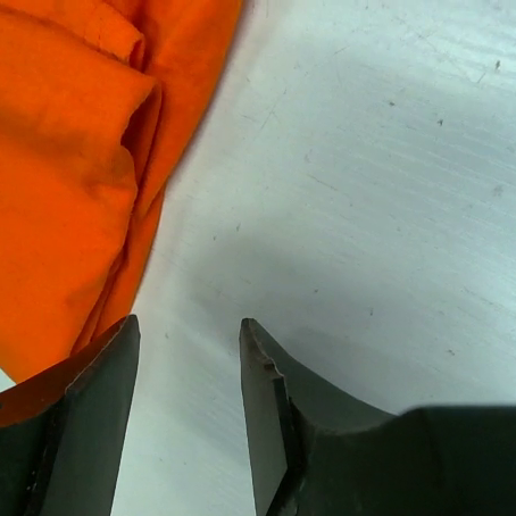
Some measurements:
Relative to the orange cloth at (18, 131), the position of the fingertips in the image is lower.
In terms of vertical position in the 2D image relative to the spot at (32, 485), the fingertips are further up.
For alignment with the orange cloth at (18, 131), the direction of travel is left.
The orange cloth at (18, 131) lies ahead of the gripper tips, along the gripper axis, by 64 millimetres.
